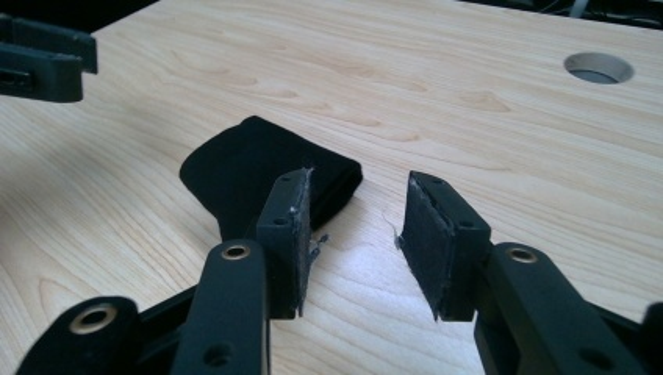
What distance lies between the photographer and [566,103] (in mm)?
258

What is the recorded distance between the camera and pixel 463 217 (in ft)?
0.245

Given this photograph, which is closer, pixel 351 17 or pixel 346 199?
pixel 346 199

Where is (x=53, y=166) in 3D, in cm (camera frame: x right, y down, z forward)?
(-22.6, -1.7, 27.5)

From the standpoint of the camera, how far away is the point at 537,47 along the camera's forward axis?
1.026ft

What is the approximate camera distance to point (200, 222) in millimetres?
221

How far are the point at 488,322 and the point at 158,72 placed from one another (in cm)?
38.9

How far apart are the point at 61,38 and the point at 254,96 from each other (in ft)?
0.463

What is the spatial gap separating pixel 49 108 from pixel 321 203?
0.326 meters

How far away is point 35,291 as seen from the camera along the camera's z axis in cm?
20.1

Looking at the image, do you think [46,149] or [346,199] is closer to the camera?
[346,199]

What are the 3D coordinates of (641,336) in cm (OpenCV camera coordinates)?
(5.2, 2.5, 5.6)

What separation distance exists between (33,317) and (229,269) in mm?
203

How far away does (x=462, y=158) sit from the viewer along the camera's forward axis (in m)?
0.233

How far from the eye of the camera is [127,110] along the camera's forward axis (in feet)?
1.044

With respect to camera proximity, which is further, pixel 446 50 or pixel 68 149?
pixel 446 50

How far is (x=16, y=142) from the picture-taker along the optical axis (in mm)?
302

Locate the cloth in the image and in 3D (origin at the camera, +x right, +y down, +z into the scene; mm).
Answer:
(250,167), at (-45, -11, 191)
